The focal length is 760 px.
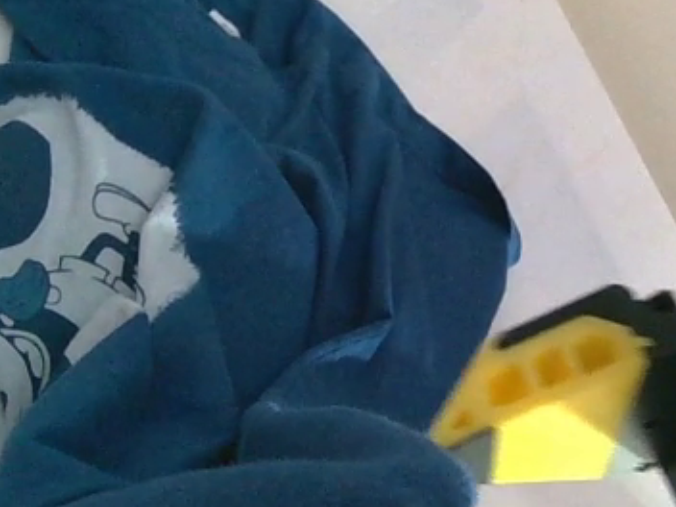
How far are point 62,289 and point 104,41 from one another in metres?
0.129

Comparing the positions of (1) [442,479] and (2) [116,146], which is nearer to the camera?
(1) [442,479]

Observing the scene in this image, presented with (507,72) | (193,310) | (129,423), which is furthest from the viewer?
(507,72)

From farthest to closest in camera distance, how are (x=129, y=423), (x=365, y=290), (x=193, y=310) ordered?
1. (x=365, y=290)
2. (x=193, y=310)
3. (x=129, y=423)

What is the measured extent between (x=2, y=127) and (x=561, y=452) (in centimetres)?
25.6

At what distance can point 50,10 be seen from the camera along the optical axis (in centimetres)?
37.4

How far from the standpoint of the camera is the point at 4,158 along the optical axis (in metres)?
0.317

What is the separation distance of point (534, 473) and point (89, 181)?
0.214 m

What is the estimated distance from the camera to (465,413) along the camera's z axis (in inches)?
7.44

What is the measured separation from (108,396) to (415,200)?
0.254 meters

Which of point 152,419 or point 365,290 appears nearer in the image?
point 152,419

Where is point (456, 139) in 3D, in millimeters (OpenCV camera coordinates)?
(87, -83, 547)

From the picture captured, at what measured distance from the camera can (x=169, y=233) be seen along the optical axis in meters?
0.332

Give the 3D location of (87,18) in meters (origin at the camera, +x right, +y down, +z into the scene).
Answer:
(-0.116, -0.110, 0.373)

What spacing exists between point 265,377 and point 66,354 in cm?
8.4

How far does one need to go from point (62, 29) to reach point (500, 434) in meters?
0.293

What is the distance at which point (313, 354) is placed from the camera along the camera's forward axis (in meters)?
0.355

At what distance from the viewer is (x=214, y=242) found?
351mm

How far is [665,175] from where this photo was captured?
757 millimetres

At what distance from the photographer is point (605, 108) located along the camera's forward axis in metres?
0.700

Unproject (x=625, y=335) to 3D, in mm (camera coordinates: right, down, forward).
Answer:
(72, 21, 183)

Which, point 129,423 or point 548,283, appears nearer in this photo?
point 129,423

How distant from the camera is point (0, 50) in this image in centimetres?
37.7
